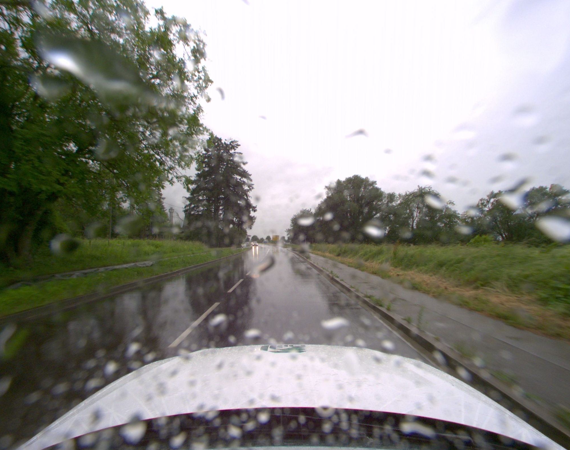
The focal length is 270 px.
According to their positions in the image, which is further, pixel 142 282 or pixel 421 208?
pixel 421 208

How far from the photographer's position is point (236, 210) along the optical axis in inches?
2270

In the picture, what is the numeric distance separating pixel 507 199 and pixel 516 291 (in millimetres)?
86816

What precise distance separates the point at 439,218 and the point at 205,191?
54289 millimetres

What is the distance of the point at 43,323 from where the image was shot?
6264mm

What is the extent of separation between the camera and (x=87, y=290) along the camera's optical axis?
26.2 ft

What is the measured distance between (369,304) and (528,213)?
299 feet

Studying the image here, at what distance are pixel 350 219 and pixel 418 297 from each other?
6311cm

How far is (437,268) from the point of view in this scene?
9.92 metres

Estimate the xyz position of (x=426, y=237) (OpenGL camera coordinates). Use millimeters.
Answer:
(33026, -2927, -64931)

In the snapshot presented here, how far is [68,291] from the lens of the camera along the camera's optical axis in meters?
7.17

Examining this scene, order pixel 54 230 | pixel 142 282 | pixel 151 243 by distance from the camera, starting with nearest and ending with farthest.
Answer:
pixel 142 282
pixel 54 230
pixel 151 243

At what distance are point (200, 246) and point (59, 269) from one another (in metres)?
23.4

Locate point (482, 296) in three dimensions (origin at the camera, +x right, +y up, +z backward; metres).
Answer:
(4.63, -1.65, -6.47)

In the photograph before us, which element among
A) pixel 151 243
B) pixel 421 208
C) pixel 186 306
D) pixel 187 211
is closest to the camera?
pixel 186 306

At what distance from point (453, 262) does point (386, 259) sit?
16.1 ft

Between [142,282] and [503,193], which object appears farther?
[503,193]

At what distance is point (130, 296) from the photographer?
33.2 feet

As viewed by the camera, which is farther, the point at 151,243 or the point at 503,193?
the point at 503,193

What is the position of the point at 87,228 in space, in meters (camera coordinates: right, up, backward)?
(-31.24, -0.52, -42.67)

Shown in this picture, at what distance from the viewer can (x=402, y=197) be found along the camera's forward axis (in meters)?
71.1

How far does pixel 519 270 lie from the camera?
681 centimetres

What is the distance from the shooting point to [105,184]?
1561cm
